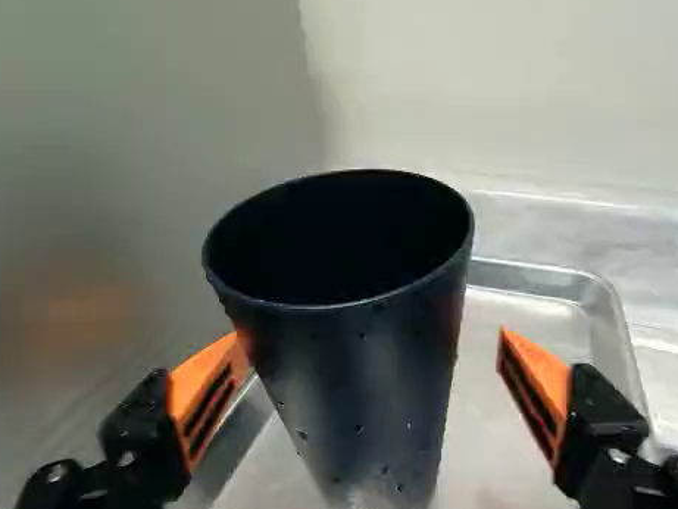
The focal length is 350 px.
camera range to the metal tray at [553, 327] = 27.2 cm
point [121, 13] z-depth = 15.8 cm
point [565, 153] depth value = 27.0 cm
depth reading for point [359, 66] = 31.0 cm
